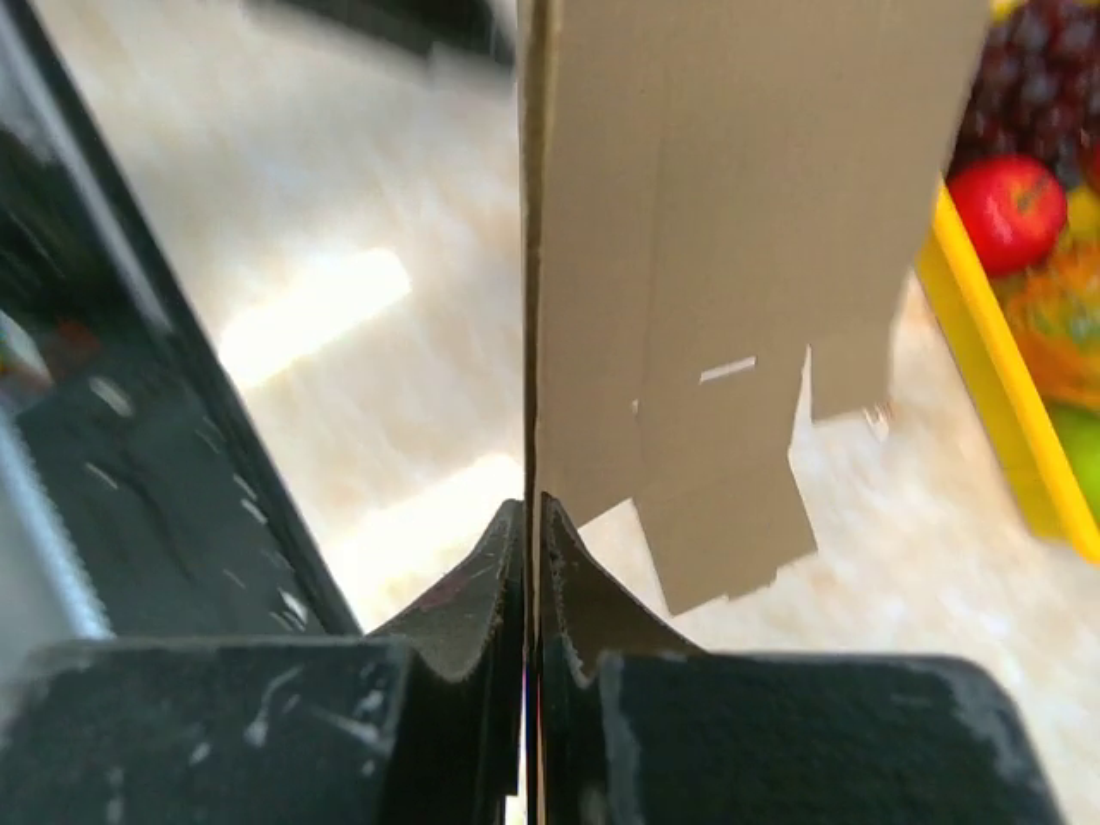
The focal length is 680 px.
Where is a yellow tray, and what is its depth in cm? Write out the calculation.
Location: (1049, 494)
Edges: (930, 230), (1070, 544)
Span in pixels = √((1070 − 930)² + (544 − 230)²) = 344 px
Physical span ≈ 21.5 cm
Distance from the camera = focal length × physical span ÷ span in pixels = 680 × 21.5 ÷ 344 = 42.5 cm
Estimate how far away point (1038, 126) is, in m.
0.443
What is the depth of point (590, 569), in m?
0.100
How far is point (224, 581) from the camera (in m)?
0.436
